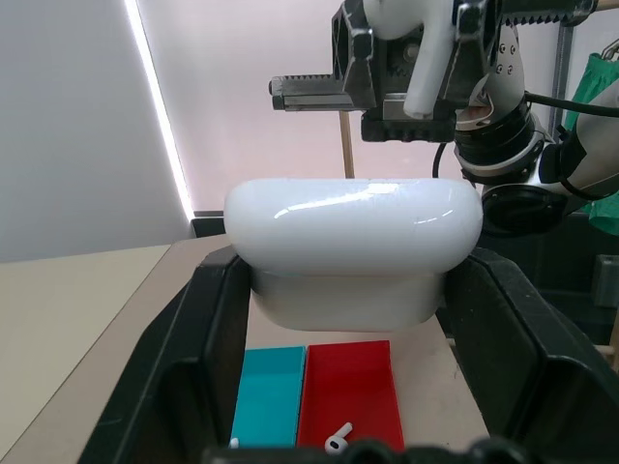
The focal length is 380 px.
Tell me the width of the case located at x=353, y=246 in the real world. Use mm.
Roughly 48 mm
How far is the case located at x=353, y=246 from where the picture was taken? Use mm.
Roughly 76 mm
